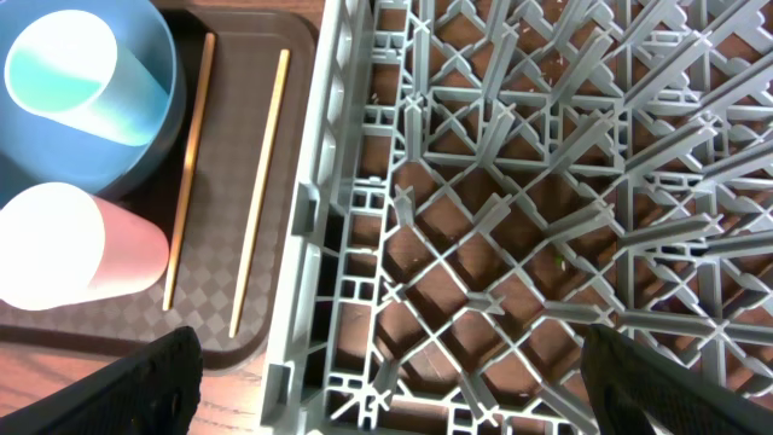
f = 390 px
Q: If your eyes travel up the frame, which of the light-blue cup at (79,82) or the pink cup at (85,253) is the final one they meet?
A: the light-blue cup
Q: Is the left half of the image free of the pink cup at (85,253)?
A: no
